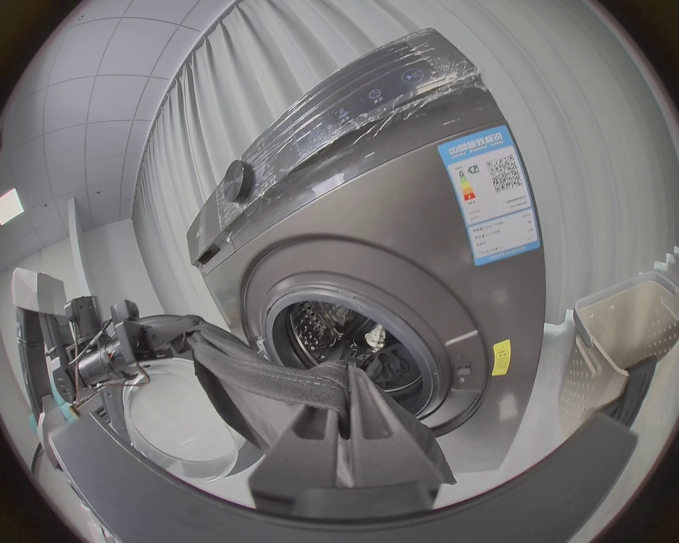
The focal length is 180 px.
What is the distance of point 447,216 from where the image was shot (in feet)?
0.465

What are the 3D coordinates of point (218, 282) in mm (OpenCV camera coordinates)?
(-267, 25, 356)

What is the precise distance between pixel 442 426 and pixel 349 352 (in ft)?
1.317

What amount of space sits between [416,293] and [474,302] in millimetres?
61

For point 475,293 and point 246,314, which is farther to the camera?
point 246,314

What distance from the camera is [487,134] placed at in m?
0.103

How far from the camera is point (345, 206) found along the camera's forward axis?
0.178 m

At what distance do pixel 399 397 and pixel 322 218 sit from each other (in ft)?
1.234

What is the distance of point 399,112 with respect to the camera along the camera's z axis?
0.119 metres

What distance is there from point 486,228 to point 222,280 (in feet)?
1.404

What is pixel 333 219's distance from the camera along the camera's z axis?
189 mm

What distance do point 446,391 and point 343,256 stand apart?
241 mm

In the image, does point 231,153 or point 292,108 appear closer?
point 292,108

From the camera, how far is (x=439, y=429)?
23.9cm

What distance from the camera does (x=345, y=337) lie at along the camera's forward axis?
0.658 meters

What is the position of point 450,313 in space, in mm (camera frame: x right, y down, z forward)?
(118, 45, 177)

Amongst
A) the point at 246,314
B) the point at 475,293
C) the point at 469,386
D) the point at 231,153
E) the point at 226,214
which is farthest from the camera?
the point at 231,153

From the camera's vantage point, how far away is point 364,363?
1.616 ft

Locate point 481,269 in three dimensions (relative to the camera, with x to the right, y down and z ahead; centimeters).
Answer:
(12.9, -0.2, 14.3)

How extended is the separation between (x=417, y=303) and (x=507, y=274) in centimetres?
9.7

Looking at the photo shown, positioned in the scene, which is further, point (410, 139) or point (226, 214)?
point (226, 214)

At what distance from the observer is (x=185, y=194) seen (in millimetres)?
1130

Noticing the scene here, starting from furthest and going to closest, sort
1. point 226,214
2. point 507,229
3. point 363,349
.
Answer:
point 363,349 > point 226,214 > point 507,229
